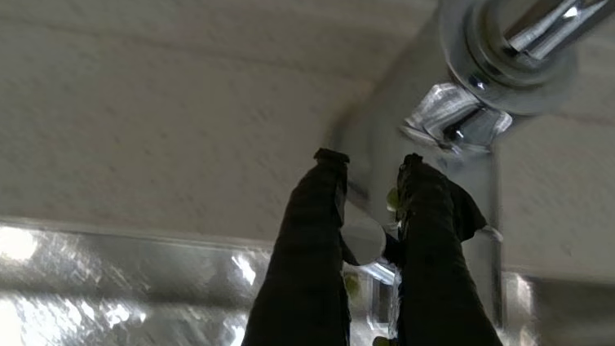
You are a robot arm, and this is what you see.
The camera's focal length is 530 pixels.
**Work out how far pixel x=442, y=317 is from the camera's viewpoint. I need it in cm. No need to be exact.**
9 cm.

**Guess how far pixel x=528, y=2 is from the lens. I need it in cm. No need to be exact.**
13 cm.

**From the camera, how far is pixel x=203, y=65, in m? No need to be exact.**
0.25 m.

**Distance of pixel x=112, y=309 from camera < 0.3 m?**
No.

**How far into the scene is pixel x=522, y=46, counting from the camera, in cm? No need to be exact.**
14 cm.

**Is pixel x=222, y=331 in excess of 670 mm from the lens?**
No.

